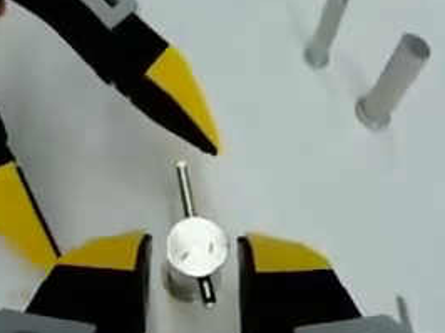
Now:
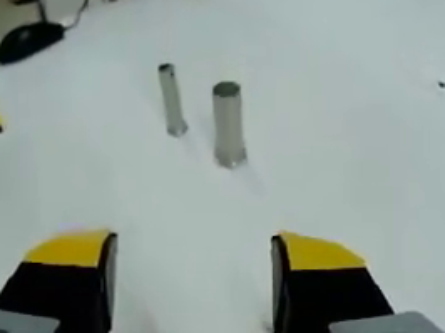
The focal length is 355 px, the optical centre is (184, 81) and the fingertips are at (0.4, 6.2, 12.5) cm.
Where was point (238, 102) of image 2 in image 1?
[422, 65]
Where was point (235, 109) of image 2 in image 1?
[414, 71]
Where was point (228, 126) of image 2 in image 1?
[393, 84]
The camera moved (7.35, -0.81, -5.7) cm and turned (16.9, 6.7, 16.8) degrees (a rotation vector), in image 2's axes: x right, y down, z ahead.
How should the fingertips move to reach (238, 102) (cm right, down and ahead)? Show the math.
Match in image 1: (422, 65)
Lens distortion: too large to triangulate
Depth ≈ 23.4 cm
Right of the camera = (x − centre x) × depth / focal length = (238 − 184) × 23.4 / 355 = 3.6 cm
Down from the camera = (y − centre y) × depth / focal length = (102 − 81) × 23.4 / 355 = 1.4 cm
From the fingertips = (right, down, depth) − fingertips = (3.6, 1.4, 23.4) − (0.4, 6.2, 12.5) = (3.2, -4.8, 10.9) cm
Between the fingers? no
